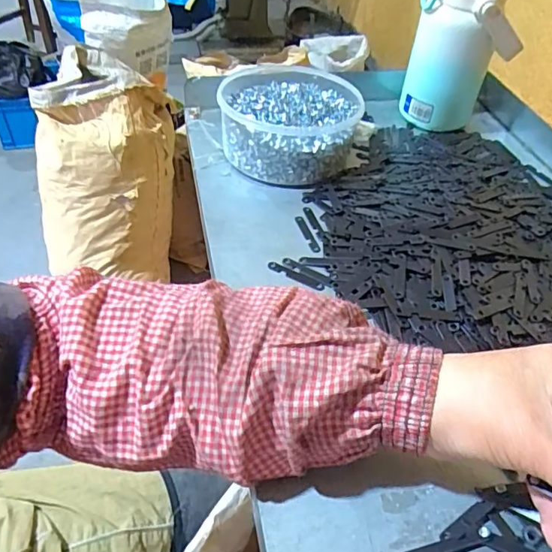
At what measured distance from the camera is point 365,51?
2.16 m

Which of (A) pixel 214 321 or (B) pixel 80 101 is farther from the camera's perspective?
(B) pixel 80 101

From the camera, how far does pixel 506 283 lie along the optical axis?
0.41 metres

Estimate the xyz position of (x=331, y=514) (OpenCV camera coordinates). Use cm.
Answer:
(3.2, 13.6, 28.8)

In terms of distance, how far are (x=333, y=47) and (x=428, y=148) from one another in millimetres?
1751

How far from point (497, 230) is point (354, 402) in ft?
0.93

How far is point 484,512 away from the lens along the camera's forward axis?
0.948 ft

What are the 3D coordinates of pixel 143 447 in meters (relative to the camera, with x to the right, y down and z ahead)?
(-0.072, 0.094, 0.279)

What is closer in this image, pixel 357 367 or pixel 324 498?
pixel 357 367

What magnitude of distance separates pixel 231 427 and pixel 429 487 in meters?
0.13

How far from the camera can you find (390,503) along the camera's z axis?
0.29 meters

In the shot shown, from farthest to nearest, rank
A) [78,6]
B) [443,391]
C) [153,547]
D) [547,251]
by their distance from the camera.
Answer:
[78,6] > [153,547] > [547,251] > [443,391]

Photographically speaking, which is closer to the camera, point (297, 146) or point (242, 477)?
point (242, 477)

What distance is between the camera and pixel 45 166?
1.17 meters

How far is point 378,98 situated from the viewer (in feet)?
2.23

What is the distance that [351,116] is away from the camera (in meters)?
0.52

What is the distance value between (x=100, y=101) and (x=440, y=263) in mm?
955

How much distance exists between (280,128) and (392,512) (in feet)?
1.13

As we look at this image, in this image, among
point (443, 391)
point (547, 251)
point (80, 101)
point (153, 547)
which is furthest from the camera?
point (80, 101)

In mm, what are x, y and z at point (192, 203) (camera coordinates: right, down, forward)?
(-257, -225, 1566)

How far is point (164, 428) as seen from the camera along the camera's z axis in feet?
0.91

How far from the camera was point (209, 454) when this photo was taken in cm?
26.9

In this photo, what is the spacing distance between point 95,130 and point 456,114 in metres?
0.84
